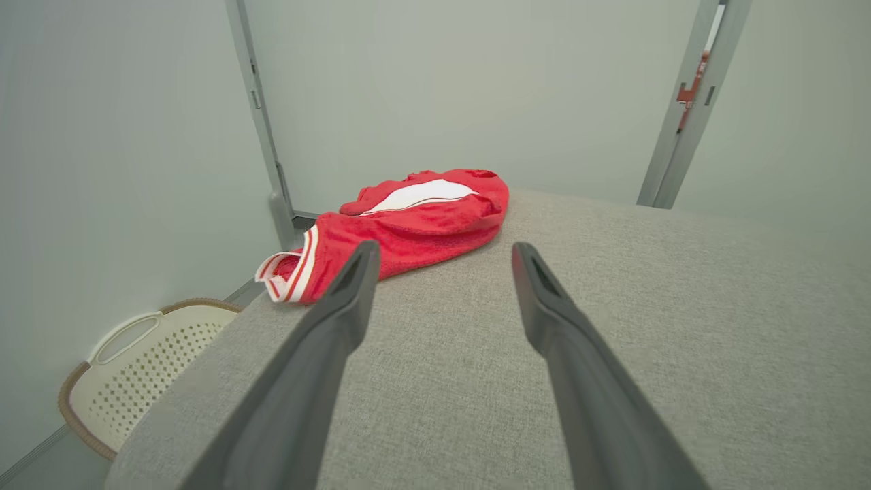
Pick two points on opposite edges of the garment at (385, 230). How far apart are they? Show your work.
Real size ≈ 30.7 cm
Endpoints: (257, 271), (507, 191)
Apparent size = √((507 − 257)² + (271 − 191)²) = 262 px
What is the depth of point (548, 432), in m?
0.20
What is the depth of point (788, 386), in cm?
21.3
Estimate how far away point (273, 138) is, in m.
0.93
